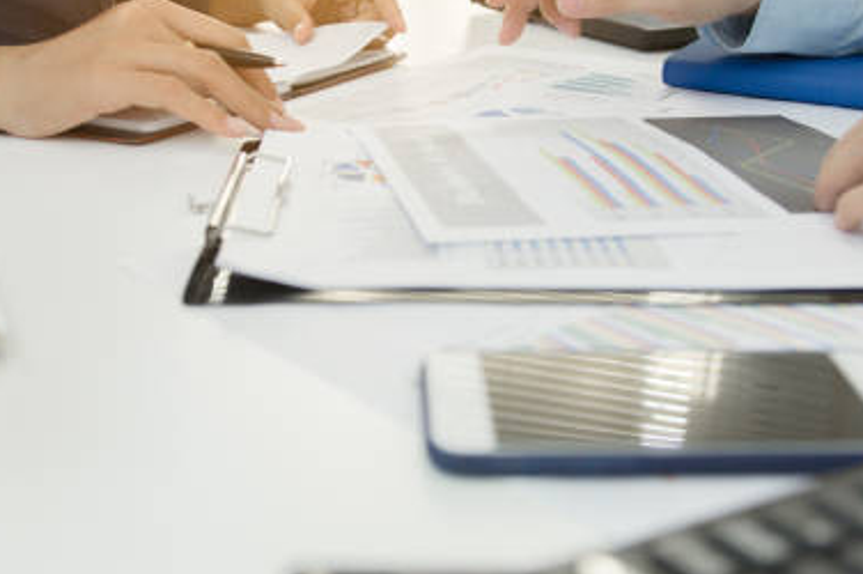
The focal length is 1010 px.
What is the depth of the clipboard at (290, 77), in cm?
78.5
